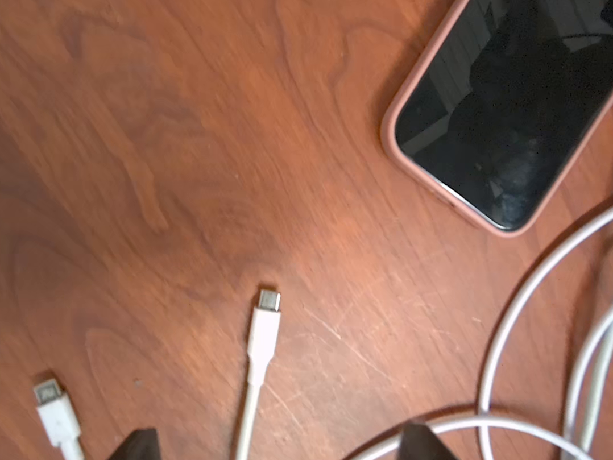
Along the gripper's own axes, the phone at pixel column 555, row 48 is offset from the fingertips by 11.1 cm to the right, 7.6 cm up and 10.7 cm forward.
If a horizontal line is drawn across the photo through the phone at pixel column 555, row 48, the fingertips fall below it.
